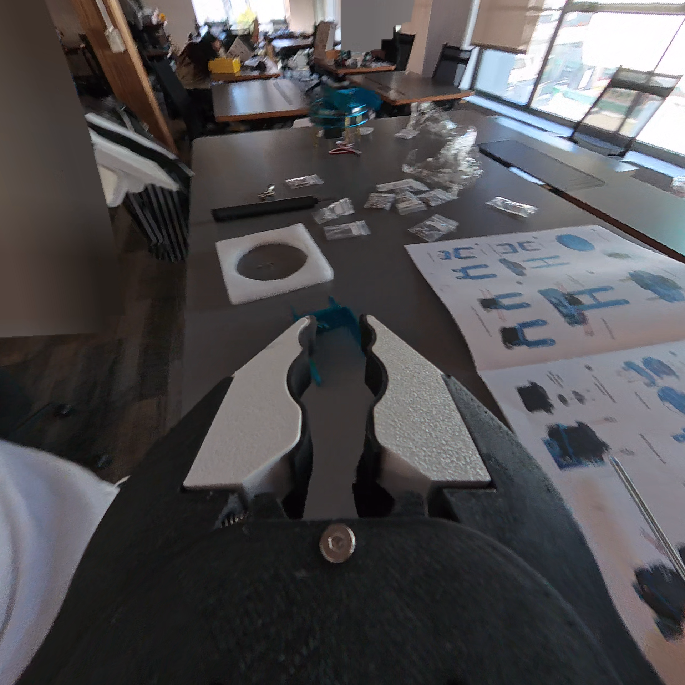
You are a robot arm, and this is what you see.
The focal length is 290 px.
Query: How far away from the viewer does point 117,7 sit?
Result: As far as I can tell, point 117,7 is 2.39 m from the camera.
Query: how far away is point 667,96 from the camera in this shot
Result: The image puts point 667,96 at a depth of 1.72 m.
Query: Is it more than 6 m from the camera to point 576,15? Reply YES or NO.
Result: NO
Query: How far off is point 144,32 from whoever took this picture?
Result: Point 144,32 is at a depth of 4.40 m.
